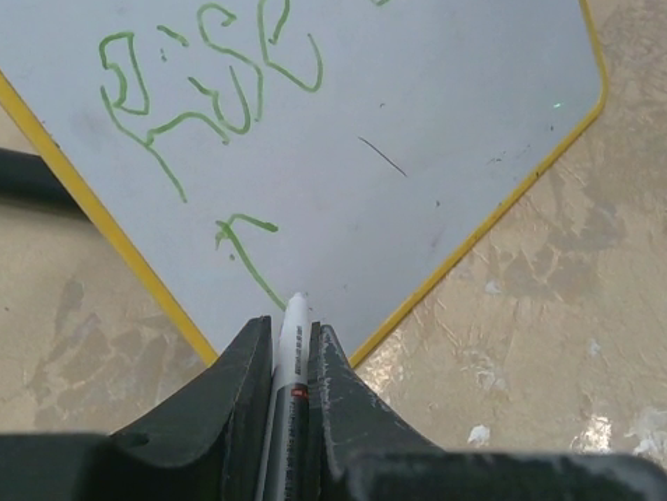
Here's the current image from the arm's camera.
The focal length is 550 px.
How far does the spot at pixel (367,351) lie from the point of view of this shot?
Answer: 253 millimetres
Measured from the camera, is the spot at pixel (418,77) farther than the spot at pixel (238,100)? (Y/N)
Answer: Y
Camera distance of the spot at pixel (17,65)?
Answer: 157 millimetres
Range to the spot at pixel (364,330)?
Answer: 244 millimetres
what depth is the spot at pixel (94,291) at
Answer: 295 millimetres
